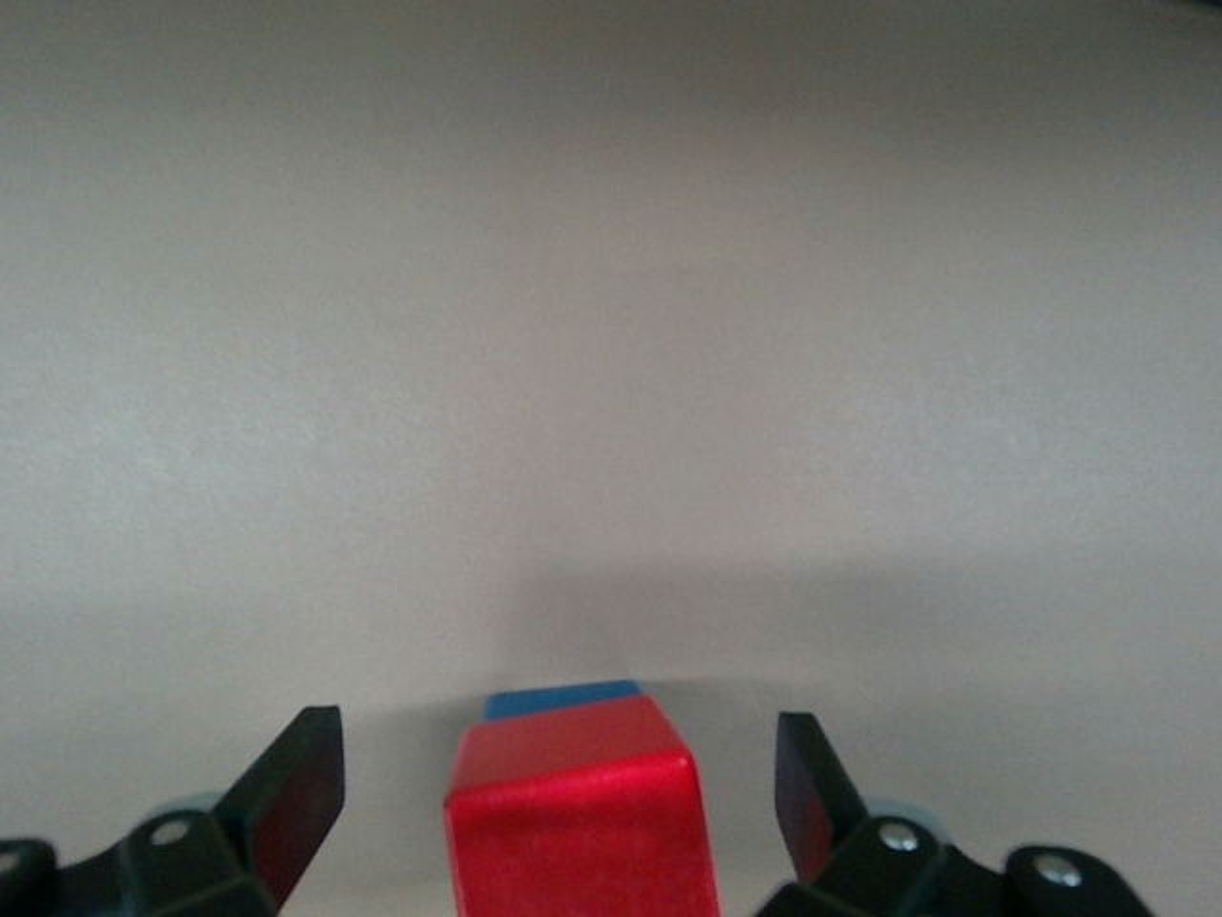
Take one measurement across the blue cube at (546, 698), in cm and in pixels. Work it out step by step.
Real size ≈ 4.9 cm
Edge pixels: (484, 709), (636, 684)
Apparent size = √((636 − 484)² + (709 − 684)²) = 154 px
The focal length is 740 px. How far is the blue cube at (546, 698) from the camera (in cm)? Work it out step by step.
Distance from the camera = focal length × real size ÷ apparent size = 740 × 4.9 ÷ 154 = 23.5 cm
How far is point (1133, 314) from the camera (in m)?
0.267
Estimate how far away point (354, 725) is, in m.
0.230
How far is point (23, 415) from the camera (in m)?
0.227
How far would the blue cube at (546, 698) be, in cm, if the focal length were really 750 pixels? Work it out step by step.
Distance from the camera = focal length × real size ÷ apparent size = 750 × 4.9 ÷ 154 = 23.9 cm
